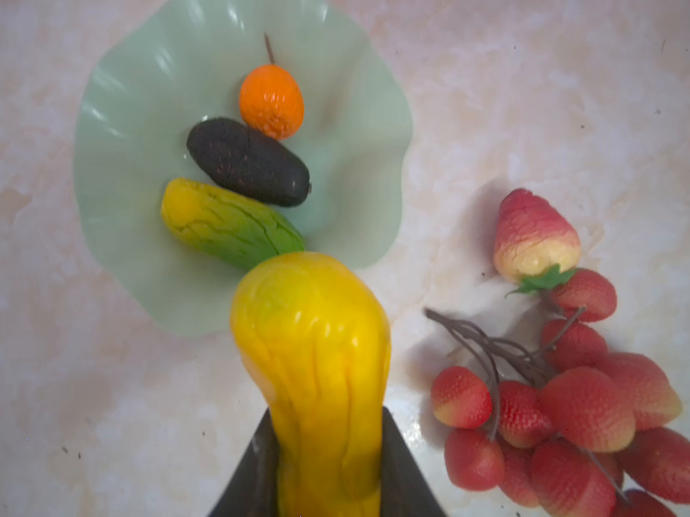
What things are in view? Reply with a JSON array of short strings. ["pale green bowl", "small orange fruit", "dark oval fruit", "yellow and green fruit", "yellow fruit-like object", "red and cream strawberry-like fruit", "cluster of red fruits on stems", "black gripper", "marbled surface"]
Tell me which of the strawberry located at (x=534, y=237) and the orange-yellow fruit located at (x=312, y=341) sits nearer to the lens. orange-yellow fruit
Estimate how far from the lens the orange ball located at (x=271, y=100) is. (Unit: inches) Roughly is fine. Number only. 8
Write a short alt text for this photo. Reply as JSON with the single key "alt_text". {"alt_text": "A gripper holds a yellow fruit-like object near a wavy-edged pale green bowl, with red fruits on the marbled surface to the right."}
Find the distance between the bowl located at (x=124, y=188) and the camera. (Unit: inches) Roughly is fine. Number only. 8
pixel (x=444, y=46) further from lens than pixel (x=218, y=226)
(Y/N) Y.
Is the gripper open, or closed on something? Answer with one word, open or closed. closed
